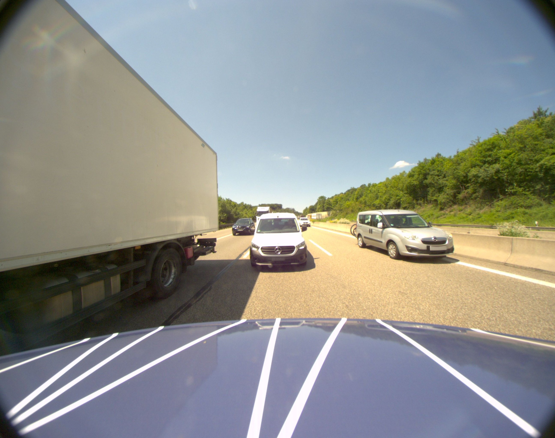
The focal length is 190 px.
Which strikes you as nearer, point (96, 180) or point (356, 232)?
point (96, 180)

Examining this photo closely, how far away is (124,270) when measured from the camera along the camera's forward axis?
3.30 m

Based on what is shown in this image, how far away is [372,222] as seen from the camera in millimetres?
9588

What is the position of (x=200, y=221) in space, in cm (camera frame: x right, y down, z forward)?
(-218, 1, 544)

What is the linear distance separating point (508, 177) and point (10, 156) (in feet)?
160

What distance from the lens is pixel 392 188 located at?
61321 mm

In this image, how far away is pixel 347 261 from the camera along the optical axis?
7294 mm

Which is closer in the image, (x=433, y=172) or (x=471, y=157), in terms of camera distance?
(x=471, y=157)

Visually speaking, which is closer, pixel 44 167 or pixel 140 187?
pixel 44 167

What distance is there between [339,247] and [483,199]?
41412 mm

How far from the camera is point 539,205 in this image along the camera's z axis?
26.6 meters

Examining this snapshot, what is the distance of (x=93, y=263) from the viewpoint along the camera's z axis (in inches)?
94.2

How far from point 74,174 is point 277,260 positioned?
4.58 m

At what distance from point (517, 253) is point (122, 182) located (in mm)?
9448

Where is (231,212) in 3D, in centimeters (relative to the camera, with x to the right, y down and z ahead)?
(-1382, -258, 5672)

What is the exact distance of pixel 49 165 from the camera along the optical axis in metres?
1.95

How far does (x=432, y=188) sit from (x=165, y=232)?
56928mm

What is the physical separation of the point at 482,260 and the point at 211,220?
347 inches

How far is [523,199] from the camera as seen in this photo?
28.2 metres

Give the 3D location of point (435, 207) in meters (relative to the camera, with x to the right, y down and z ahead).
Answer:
(35.87, -3.14, 44.45)

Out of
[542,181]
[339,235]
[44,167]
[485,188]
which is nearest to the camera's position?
[44,167]

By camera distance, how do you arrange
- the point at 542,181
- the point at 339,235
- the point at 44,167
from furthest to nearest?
the point at 542,181 > the point at 339,235 > the point at 44,167

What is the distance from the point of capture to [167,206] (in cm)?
393
